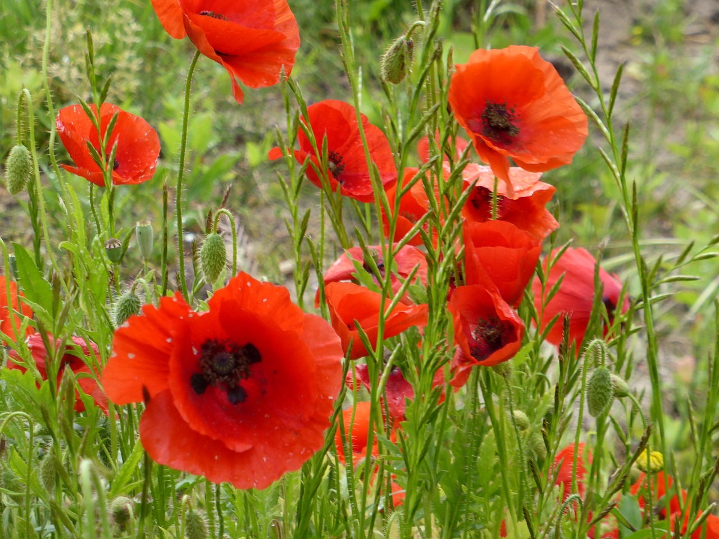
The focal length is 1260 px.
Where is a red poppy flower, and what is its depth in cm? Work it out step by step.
Position in the image: (228, 383)
Opposite edges: (105, 368), (338, 392)
Apparent size = √((338 − 105)² + (392 − 368)²) = 234 px
Physical size ≈ 7.8 cm
Depth = focal length × physical size / apparent size = 1260 × 7.8 / 234 = 42.0 cm
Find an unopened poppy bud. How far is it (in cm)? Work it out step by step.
Position in the image: (213, 257)
Opposite edges: (210, 284), (215, 232)
Apparent size = √((215 − 210)² + (284 − 232)²) = 52 px
Physical size ≈ 1.9 cm
Depth = focal length × physical size / apparent size = 1260 × 1.9 / 52 = 46.0 cm
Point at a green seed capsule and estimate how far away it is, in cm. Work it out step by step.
Position in the image: (600, 392)
Opposite edges: (595, 417), (603, 366)
Apparent size = √((603 − 595)² + (417 − 366)²) = 52 px
Physical size ≈ 1.9 cm
Depth = focal length × physical size / apparent size = 1260 × 1.9 / 52 = 46.0 cm
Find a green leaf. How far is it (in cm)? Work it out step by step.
Position in the image: (33, 280)
Opposite edges: (14, 243), (51, 325)
Apparent size = √((51 − 14)² + (325 − 243)²) = 90 px
Physical size ≈ 3.2 cm
Depth = focal length × physical size / apparent size = 1260 × 3.2 / 90 = 44.8 cm
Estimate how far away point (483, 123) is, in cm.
51.2
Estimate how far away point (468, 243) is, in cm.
46.9
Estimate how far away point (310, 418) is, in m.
0.421
